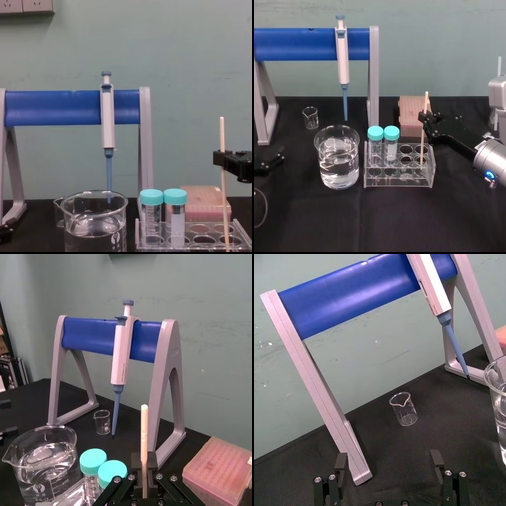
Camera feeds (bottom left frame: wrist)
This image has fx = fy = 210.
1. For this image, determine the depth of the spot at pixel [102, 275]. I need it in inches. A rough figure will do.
35 in
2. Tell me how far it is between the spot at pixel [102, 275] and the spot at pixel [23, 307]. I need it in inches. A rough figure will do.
31 in
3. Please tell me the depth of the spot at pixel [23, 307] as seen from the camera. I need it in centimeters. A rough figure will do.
142 cm
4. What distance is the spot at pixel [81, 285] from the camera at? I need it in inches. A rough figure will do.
39 in
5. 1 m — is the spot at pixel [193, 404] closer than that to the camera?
yes
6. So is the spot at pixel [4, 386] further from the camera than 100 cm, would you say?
yes
